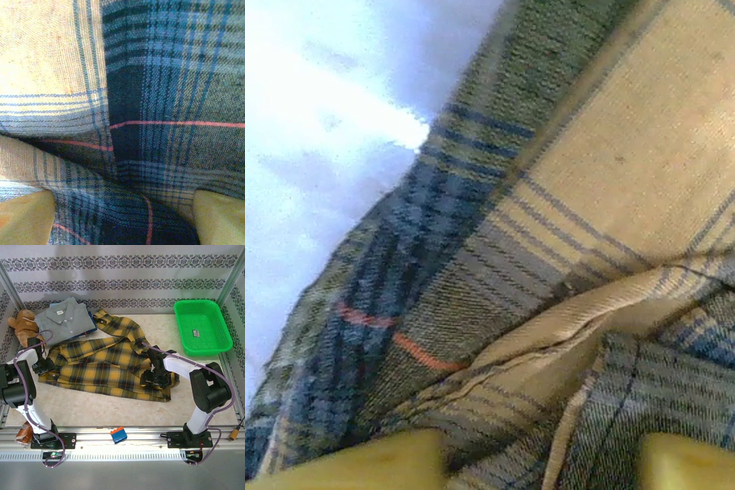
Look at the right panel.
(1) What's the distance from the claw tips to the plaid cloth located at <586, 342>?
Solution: 23 mm
